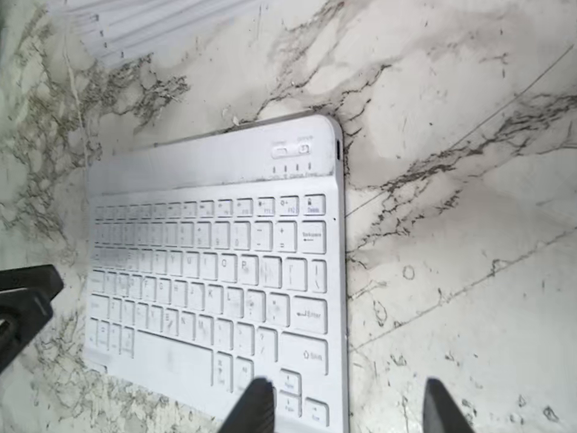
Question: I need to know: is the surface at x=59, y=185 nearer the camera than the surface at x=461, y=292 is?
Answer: No.

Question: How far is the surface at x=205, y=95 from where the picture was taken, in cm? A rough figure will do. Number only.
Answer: 27

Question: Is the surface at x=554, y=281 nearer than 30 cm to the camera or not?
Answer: Yes.

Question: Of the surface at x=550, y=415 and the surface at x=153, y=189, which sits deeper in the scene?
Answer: surface at x=153, y=189

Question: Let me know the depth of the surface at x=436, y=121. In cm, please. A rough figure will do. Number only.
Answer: 16

